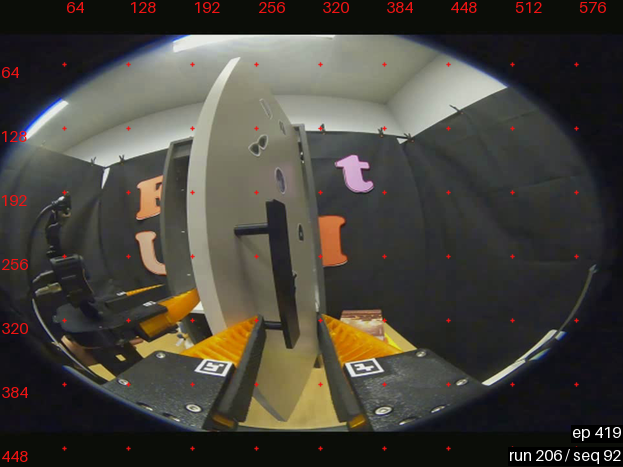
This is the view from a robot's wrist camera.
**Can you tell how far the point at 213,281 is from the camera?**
~101 mm

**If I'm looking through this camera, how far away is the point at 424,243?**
~951 mm

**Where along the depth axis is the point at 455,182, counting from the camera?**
~786 mm

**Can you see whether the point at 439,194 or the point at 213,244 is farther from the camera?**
The point at 439,194

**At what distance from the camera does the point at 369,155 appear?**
~939 mm

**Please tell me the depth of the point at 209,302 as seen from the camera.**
~101 mm

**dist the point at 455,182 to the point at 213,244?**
~1047 mm

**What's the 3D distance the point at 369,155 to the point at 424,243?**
~572 mm

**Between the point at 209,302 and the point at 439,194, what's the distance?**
~1070 mm

